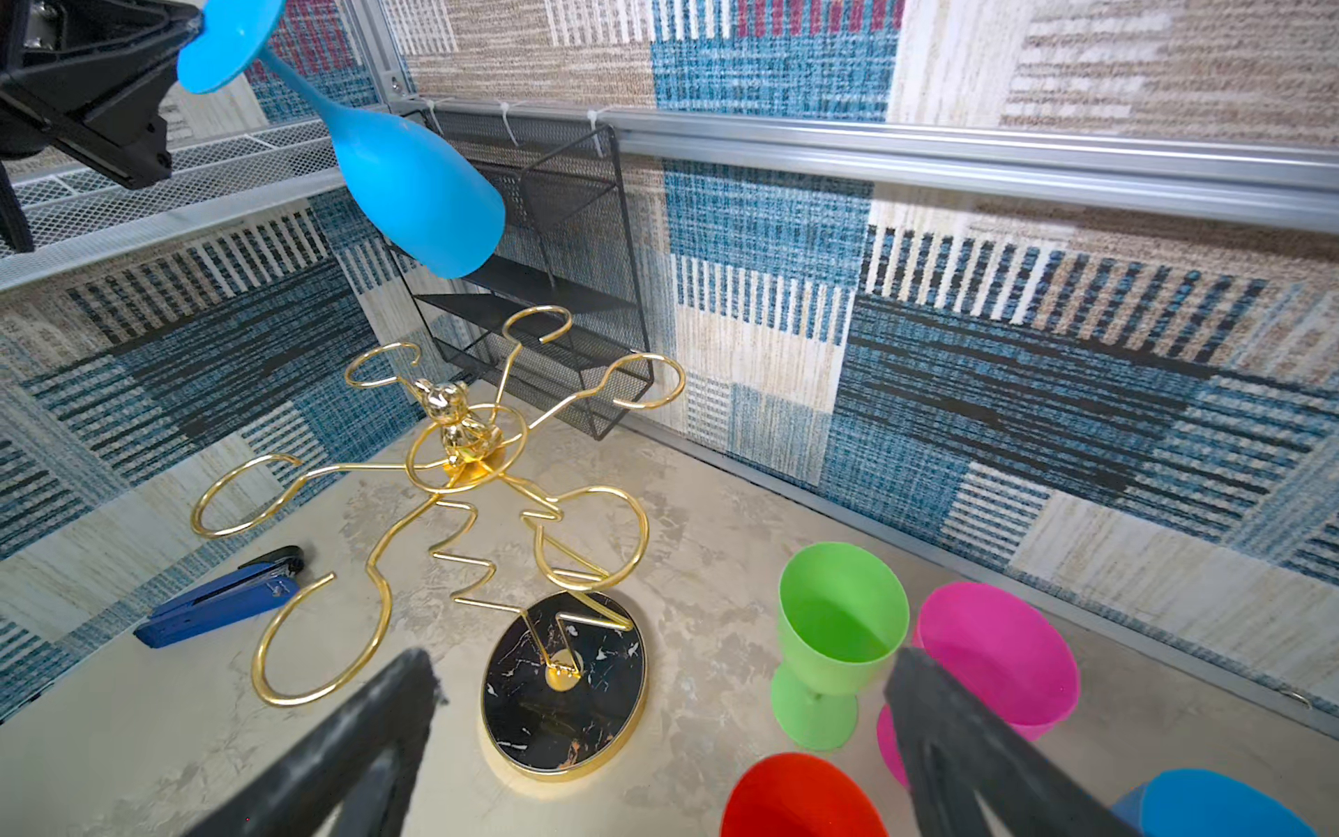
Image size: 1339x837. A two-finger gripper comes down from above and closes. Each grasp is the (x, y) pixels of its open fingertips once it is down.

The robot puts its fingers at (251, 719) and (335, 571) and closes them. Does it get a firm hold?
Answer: Yes

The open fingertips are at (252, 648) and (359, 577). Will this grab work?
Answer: Yes

